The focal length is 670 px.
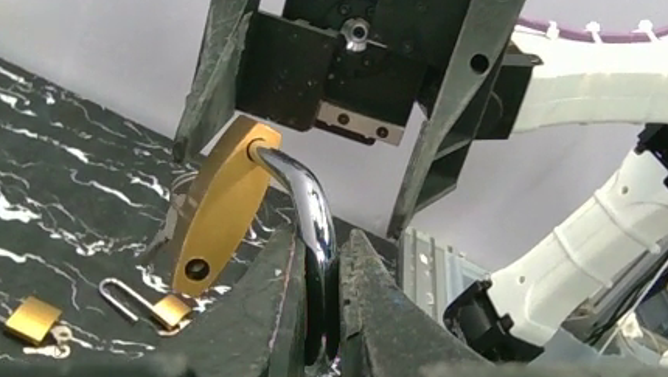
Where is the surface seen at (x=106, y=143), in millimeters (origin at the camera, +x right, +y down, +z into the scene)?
(-268, -54, 790)

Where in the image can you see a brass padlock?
(224, 207)

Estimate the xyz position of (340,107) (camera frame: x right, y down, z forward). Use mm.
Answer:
(3, -39, 322)

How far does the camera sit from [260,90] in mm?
319

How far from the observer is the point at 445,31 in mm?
296

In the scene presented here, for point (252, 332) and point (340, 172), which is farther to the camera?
point (340, 172)

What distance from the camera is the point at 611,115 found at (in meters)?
0.459

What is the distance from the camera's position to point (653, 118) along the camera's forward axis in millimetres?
472

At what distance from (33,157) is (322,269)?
67.4 cm

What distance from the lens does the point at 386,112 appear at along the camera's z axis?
1.065 ft

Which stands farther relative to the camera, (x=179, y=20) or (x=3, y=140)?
(x=179, y=20)

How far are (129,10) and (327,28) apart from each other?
57.3cm

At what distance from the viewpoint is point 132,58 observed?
84.4 centimetres

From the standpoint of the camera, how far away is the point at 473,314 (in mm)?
635

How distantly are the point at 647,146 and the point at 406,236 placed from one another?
0.432 metres

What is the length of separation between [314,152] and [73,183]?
305 mm

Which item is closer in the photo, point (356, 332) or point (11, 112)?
point (356, 332)

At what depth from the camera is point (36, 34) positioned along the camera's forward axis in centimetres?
84.1
